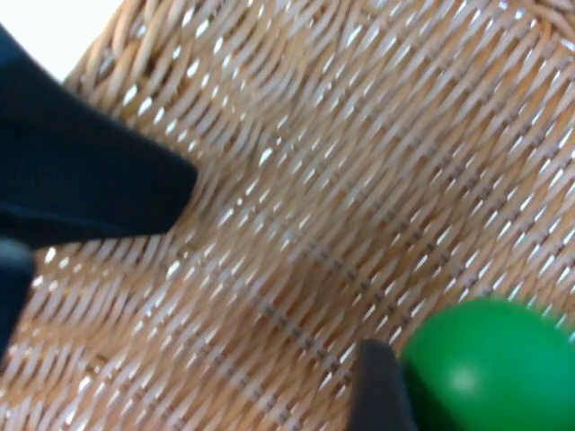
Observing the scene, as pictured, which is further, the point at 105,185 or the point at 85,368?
the point at 85,368

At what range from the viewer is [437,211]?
0.183m

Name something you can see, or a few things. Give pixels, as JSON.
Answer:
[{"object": "green ball", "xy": [493, 368]}]

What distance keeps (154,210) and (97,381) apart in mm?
59

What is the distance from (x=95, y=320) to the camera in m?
0.173

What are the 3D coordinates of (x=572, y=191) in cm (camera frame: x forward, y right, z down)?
(18.1, 9.4, -1.3)

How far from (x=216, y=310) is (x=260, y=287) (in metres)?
0.016

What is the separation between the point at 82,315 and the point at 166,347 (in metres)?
0.028

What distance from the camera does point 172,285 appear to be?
0.178 metres

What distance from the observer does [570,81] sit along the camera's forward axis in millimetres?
183

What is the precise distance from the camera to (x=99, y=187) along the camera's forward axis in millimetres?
139

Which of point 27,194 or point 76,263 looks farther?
point 76,263

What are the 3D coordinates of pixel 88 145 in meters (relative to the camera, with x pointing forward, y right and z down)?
(0.131, -0.047, -0.020)

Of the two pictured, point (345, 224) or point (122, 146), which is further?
point (345, 224)

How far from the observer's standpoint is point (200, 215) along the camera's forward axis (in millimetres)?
177

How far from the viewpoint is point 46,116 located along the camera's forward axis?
112mm

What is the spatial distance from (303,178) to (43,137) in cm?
8.2

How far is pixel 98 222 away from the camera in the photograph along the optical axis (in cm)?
14.3
